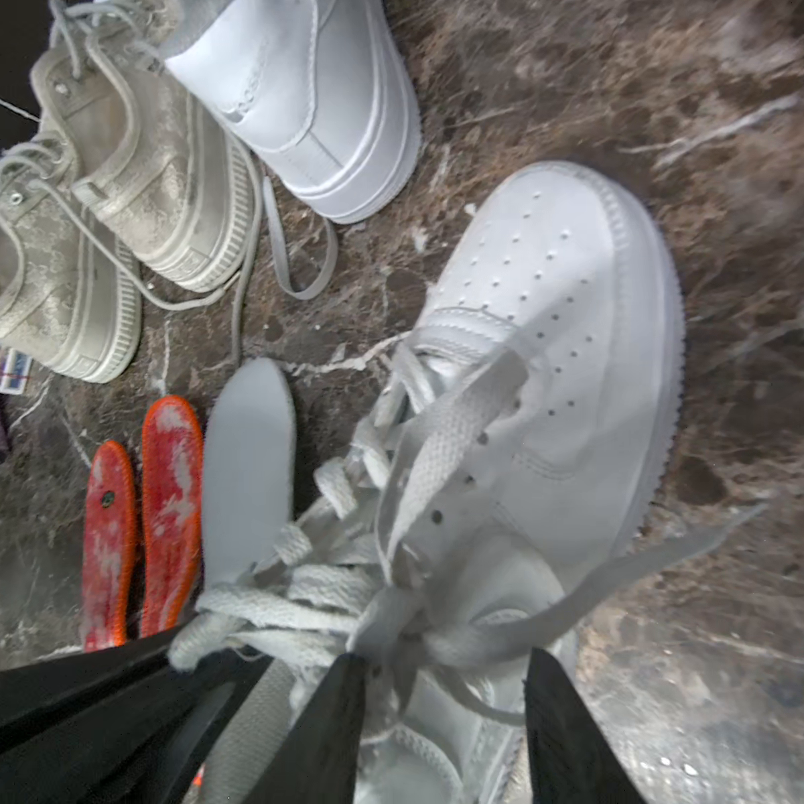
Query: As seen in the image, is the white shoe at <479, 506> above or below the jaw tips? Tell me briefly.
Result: The white shoe at <479, 506> appears above the jaw tips in the image.
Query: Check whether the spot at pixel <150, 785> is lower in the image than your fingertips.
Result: Yes.
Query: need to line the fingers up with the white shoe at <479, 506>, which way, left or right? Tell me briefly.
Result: Relative to the gripper, the white shoe at <479, 506> is on the right.
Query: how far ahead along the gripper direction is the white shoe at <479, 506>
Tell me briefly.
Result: The axial distance from the jaws to the white shoe at <479, 506> is 1.8 in.
